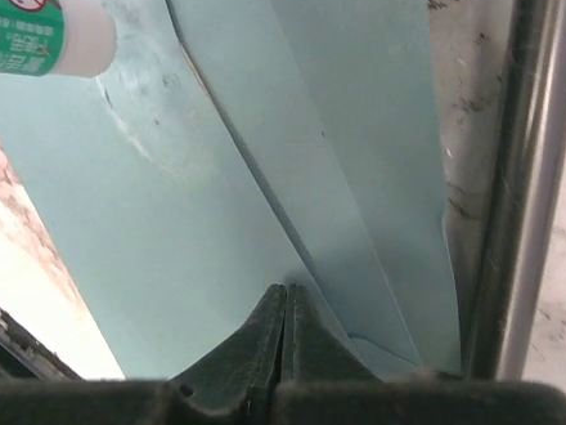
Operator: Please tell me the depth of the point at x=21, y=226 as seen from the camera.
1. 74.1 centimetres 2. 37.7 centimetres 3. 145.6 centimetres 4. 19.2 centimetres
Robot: 4
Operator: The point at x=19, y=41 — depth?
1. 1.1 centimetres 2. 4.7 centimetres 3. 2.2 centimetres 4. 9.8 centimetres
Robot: 4
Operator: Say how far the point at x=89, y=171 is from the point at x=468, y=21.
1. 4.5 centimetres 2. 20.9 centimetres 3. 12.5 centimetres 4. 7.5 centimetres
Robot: 3
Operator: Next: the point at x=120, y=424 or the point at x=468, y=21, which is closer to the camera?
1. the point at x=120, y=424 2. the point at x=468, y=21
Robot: 1
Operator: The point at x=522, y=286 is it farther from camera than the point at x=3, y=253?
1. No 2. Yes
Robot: 1
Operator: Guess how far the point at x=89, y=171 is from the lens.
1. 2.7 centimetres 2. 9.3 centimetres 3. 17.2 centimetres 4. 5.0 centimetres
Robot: 3
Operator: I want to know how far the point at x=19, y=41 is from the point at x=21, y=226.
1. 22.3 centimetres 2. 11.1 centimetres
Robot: 2
